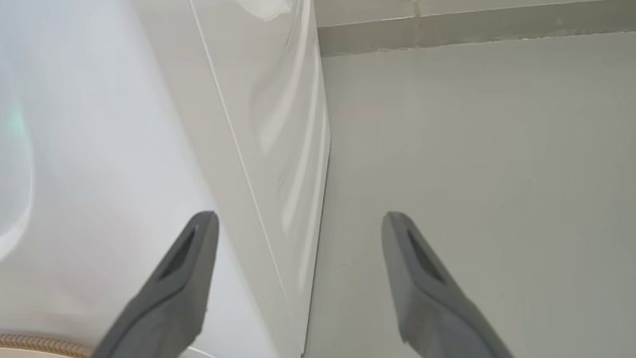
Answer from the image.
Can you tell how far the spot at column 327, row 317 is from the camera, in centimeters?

50.4 centimeters

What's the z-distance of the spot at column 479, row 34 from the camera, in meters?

0.967 meters

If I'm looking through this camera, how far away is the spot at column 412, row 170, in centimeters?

68.9 centimeters

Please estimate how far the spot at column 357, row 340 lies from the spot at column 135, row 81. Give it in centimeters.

40.2 centimeters

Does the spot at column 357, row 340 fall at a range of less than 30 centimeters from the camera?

No

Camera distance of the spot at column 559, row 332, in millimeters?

458 millimeters

